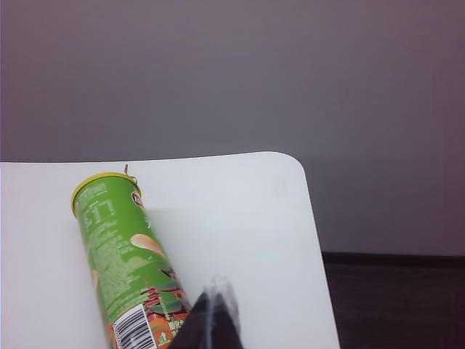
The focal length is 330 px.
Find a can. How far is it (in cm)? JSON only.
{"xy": [124, 254], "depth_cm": 26.8}
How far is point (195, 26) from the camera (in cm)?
67.3
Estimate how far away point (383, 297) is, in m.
1.067
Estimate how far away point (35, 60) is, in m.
0.740
